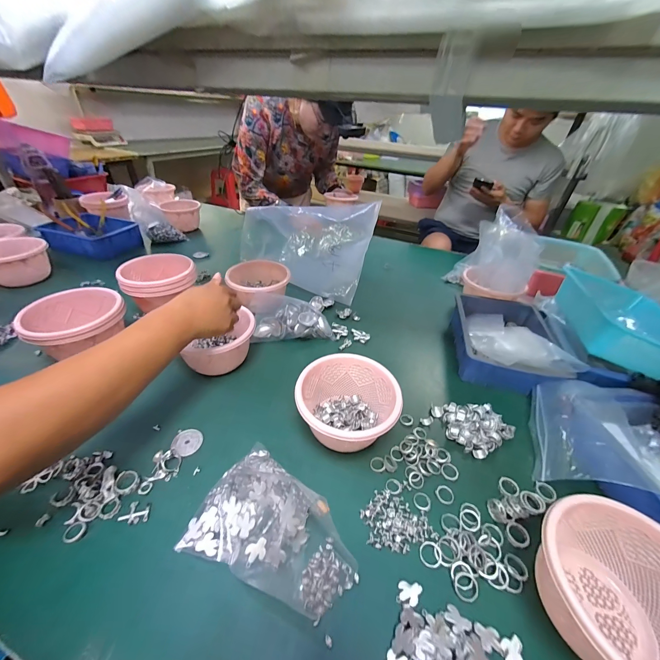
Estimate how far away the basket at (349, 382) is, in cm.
44.2
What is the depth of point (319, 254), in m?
0.787
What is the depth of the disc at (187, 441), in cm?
42.5
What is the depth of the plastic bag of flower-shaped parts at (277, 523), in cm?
32.6
